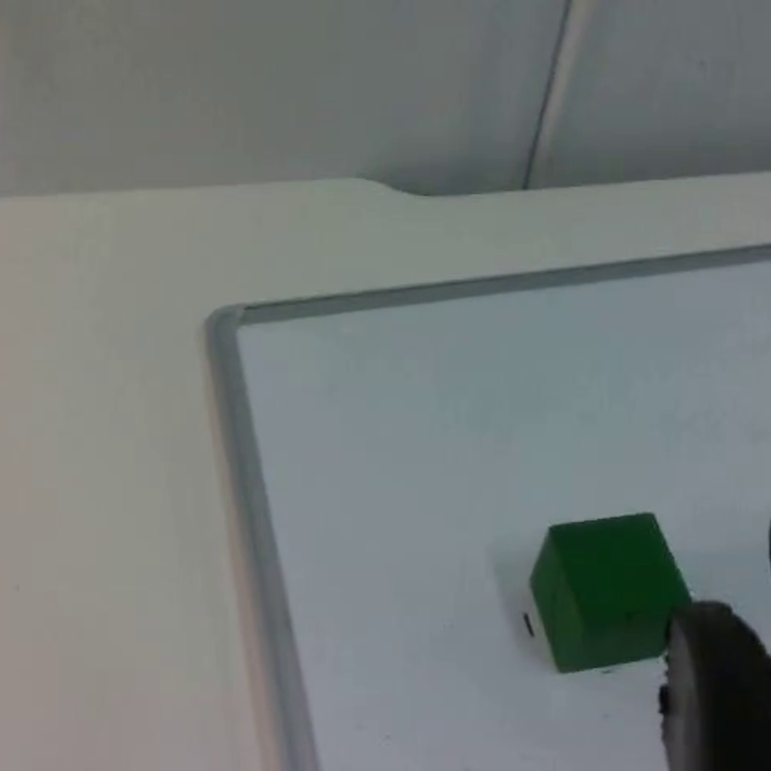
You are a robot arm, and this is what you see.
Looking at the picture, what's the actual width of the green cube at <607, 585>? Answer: 2.7 inches.
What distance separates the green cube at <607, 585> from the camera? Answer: 16.1 inches.
